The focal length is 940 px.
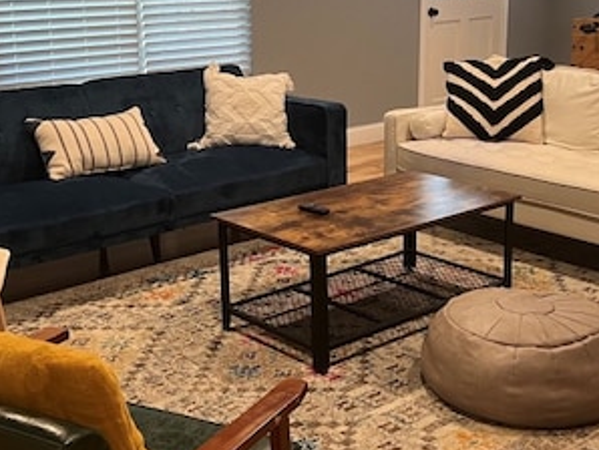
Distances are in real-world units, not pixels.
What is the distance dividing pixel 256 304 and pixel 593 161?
168 cm

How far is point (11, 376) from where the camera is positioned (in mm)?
1395

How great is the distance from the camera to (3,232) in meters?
3.60

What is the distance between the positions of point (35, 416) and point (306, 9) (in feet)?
16.7

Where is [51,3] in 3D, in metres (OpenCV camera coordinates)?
(-1.34, -1.20, 5.05)

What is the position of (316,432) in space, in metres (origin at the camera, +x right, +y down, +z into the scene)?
(0.05, 0.61, 2.79)

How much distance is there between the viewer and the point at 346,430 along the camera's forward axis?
2.80 meters

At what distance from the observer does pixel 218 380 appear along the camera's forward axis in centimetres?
312

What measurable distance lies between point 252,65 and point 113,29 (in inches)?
38.8

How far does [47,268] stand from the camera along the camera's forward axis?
4.33 metres

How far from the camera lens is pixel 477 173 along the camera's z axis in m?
4.32

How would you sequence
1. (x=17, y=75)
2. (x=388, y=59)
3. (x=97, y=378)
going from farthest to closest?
(x=388, y=59) → (x=17, y=75) → (x=97, y=378)

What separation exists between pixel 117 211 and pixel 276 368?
1.09 metres

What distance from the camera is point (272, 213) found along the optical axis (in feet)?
11.4

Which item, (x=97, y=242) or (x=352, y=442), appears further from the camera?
(x=97, y=242)

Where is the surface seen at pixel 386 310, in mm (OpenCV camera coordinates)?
(340, 330, 3655)

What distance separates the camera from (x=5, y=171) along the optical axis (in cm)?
415

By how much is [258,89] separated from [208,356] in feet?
6.06

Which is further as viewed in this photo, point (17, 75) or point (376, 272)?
point (17, 75)

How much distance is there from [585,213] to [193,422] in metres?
2.41

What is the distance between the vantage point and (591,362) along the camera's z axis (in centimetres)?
273

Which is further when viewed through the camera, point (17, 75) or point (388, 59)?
point (388, 59)

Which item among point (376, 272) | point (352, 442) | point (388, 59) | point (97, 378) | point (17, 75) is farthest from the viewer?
point (388, 59)
